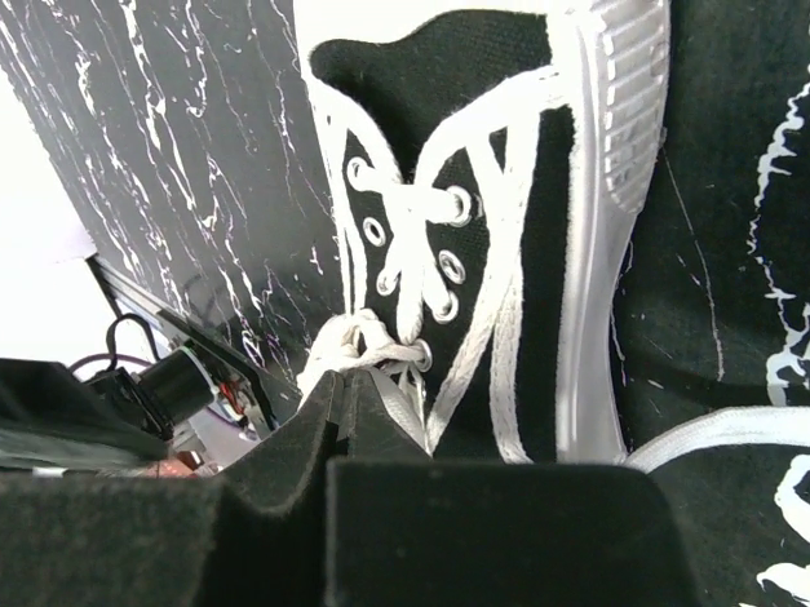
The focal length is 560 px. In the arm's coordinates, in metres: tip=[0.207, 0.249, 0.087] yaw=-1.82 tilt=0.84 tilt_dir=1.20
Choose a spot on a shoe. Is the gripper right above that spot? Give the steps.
Shoe: pixel (488, 102)
Going straight down, the gripper lands at: (373, 362)
Offset right in the image ≈ 0.014 m
Offset up in the image ≈ 0.073 m
Image right, in the arm's axes = (cos(yaw), sin(yaw)) = (cos(-1.82), sin(-1.82)) = (-0.247, -0.969)
Image up, in the arm's axes = (-sin(yaw), cos(yaw)) = (0.969, -0.247)
Move = offset right × image right + offset up × image up = 0.014 × (-0.247, -0.969) + 0.073 × (0.969, -0.247) = (0.067, -0.032) m
Target = tip + move = (0.207, 0.249) + (0.067, -0.032) = (0.274, 0.217) m
Distance to move = √(0.067² + (-0.032)²) = 0.074 m
Lined up (within 0.02 m)? 0.074 ≥ 0.02, so no
